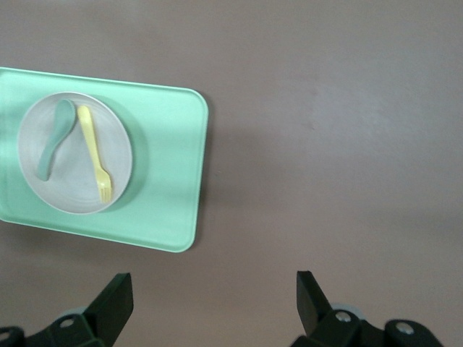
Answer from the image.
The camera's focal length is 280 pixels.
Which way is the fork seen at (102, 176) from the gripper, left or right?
That's left.
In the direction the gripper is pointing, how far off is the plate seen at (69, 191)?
About 32.3 cm.
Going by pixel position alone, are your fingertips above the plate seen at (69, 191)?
No.
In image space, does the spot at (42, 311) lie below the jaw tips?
Yes.
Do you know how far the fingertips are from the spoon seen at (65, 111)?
roughly 41.1 cm
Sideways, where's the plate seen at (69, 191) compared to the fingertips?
I'd say 27.0 cm left.
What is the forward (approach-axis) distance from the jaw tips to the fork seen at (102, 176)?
It's 30.4 cm.
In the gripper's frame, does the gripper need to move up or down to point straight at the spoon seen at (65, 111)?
The gripper should go up.
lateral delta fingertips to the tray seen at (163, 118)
Something like 9.7 cm left.
